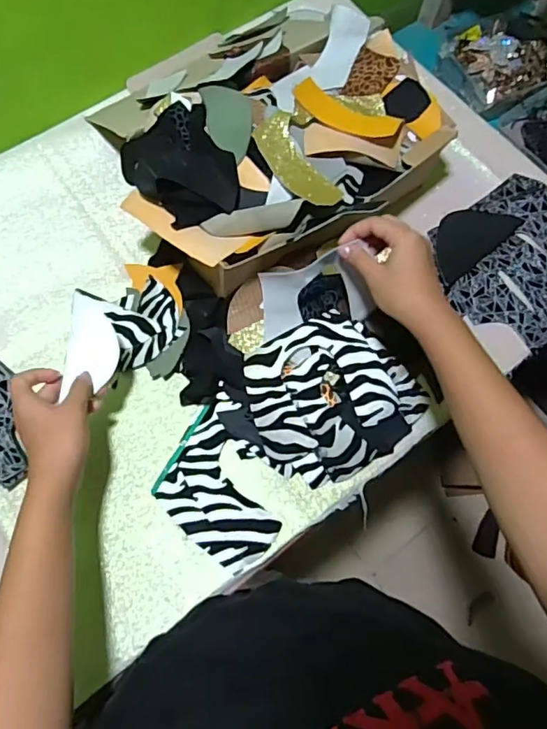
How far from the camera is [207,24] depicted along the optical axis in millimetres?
709

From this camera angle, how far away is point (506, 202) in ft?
2.217

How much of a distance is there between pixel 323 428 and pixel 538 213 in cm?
38.7

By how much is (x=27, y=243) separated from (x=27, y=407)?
0.271 metres

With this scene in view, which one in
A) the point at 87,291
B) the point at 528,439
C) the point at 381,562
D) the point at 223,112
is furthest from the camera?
the point at 381,562

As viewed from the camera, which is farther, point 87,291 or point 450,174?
point 450,174

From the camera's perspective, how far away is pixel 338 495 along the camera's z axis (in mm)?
576

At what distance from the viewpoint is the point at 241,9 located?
72.1 cm

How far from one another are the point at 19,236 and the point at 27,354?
0.511 feet

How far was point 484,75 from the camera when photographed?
0.831 meters

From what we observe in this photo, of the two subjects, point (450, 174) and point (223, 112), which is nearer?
point (223, 112)

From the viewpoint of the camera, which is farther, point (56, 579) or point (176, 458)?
point (176, 458)

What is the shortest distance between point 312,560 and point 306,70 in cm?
113.4

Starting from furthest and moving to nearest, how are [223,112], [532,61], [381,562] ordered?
[381,562] → [532,61] → [223,112]

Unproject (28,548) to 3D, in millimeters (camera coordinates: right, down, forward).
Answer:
(-178, 133, 395)

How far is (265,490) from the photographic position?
571mm

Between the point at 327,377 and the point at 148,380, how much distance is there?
197mm

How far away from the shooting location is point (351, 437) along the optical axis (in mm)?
565

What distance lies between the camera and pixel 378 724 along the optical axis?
21.3cm

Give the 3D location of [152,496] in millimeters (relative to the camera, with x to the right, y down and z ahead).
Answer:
(-125, 134, 560)

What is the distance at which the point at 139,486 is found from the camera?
1.847ft

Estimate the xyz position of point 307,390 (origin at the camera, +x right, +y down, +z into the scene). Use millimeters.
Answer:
(35, 26, 574)

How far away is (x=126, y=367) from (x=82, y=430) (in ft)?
0.472
